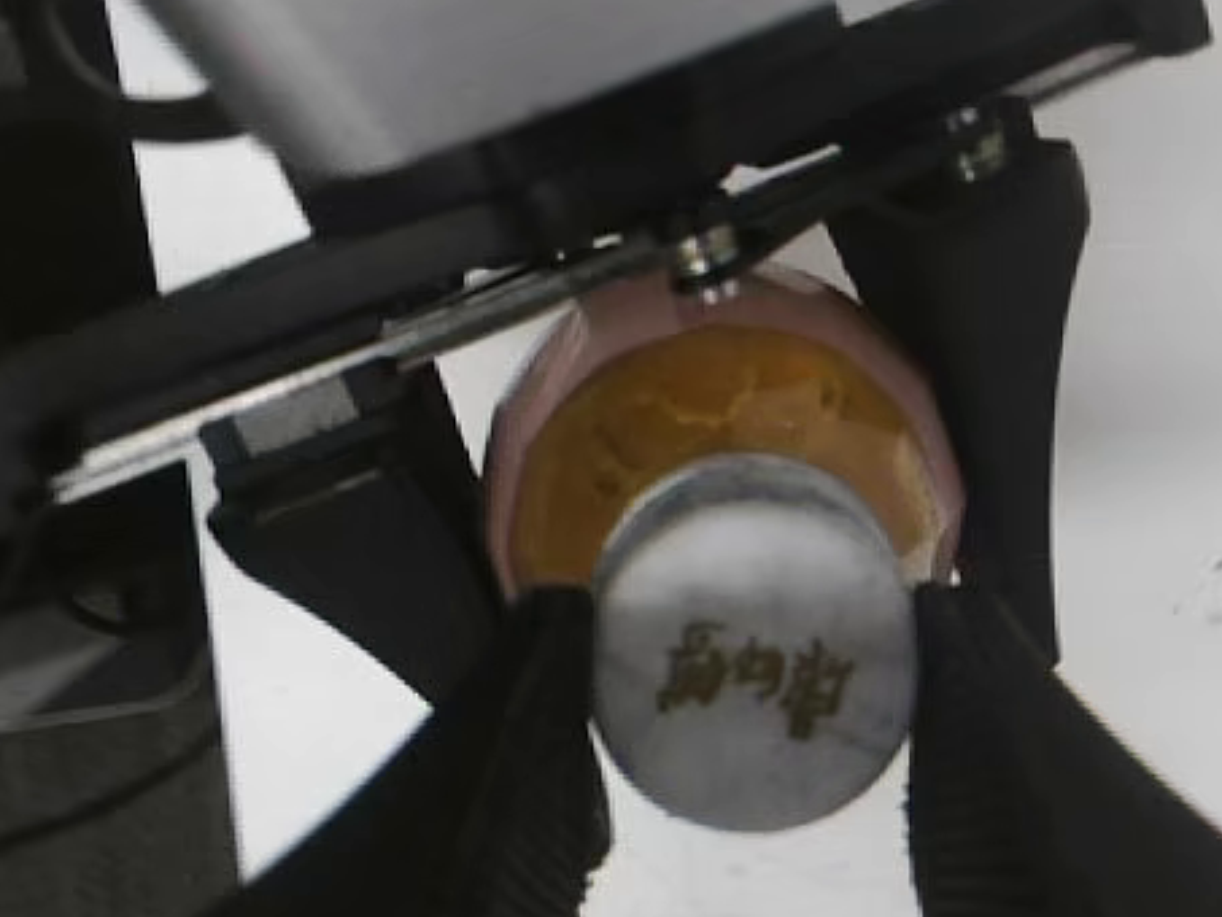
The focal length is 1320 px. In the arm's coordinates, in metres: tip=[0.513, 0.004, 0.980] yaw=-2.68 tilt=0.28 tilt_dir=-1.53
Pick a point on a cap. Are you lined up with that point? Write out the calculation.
Cap: at (756, 675)
Where the gripper would land: (757, 691)
Error right in the image: about -0.002 m
Error up in the image: about 0.005 m
Image right, in the arm's axes = (cos(yaw), sin(yaw)) = (cos(-2.68), sin(-2.68)) = (-0.895, -0.445)
Image up, in the arm's axes = (-sin(yaw), cos(yaw)) = (0.445, -0.895)
Move = error right * image right + error up * image up = -0.002 * (-0.895, -0.445) + 0.005 * (0.445, -0.895) = (0.004, -0.004) m
New position = tip + move = (0.513, 0.004) + (0.004, -0.004) = (0.517, 0.000) m
Distance to move = sqrt(0.004^2 + (-0.004)^2) = 0.006 m
Lined up (within 0.02 m)? 0.006 < 0.02, so yes
